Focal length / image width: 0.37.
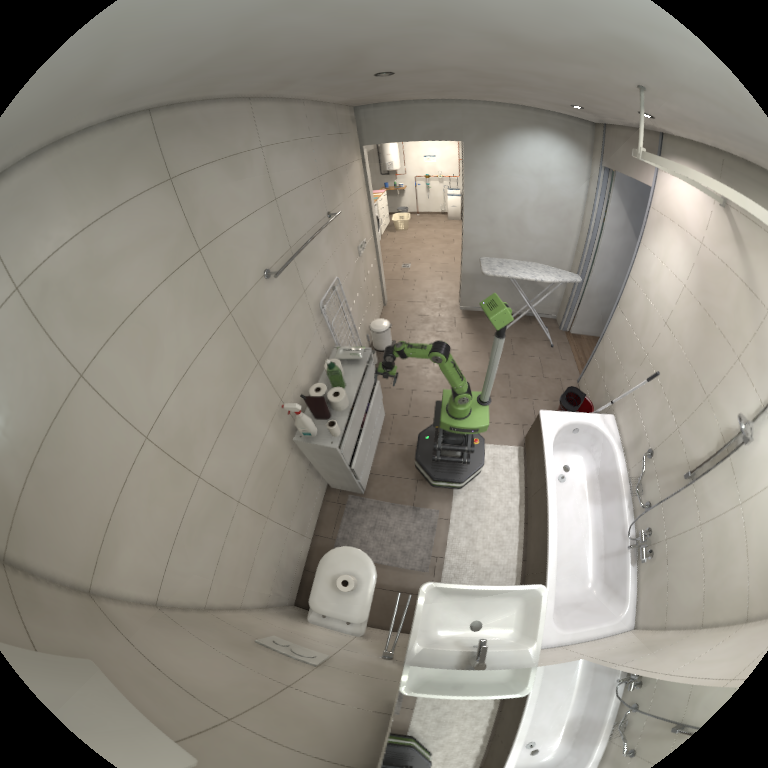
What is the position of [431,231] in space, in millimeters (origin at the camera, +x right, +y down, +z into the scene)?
(1016, -3261, 5369)

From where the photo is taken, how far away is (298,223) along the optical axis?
1411mm

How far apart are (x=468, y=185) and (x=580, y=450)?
2.701 metres

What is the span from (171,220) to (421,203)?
6937 millimetres

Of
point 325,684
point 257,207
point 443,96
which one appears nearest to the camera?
point 325,684

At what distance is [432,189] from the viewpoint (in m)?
5.695

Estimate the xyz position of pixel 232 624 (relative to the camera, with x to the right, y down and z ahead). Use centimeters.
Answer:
(-63.7, 101.2, 75.4)

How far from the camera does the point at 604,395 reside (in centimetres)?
196.2

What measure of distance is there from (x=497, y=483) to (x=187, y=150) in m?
2.695

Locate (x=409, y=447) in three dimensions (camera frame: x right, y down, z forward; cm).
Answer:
(21.7, 54.0, 234.8)

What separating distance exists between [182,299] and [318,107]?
1.727 meters

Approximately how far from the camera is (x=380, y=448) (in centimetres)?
237.3

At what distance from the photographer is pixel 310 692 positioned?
1.375ft

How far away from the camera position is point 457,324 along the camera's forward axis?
3290 millimetres

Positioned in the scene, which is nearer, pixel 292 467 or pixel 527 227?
pixel 292 467

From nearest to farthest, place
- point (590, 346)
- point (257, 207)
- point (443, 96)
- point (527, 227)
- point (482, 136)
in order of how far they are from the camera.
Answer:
point (257, 207) → point (443, 96) → point (482, 136) → point (527, 227) → point (590, 346)

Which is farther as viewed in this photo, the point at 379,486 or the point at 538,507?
the point at 379,486

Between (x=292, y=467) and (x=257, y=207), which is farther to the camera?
(x=292, y=467)

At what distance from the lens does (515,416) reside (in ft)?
7.868

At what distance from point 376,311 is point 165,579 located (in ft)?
10.632

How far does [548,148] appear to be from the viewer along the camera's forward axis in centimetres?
168.9

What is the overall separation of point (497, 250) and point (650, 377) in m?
2.146

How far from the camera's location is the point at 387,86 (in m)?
1.063
